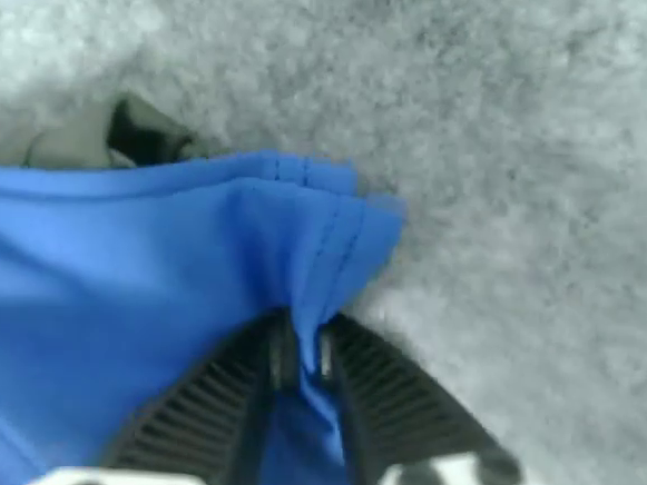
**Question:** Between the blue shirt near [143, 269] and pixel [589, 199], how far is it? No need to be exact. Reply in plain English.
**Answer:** Just about 4 inches.

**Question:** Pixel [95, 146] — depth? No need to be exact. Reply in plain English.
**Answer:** Depth: 4 inches.

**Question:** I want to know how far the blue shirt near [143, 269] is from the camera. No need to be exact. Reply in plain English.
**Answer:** It's roughly 4 inches from the lens.

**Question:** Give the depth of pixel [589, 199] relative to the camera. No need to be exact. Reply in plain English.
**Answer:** Roughly 4 inches.

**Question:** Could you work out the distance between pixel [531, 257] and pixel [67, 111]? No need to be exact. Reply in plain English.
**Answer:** They're about 4 inches apart.

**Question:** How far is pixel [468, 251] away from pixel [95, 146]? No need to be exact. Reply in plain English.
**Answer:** Roughly 3 inches.

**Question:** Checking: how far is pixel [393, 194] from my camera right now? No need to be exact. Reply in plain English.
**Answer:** Pixel [393, 194] sits about 5 inches away.

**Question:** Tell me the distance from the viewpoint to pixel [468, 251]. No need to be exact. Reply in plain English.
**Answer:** Roughly 5 inches from the viewpoint.

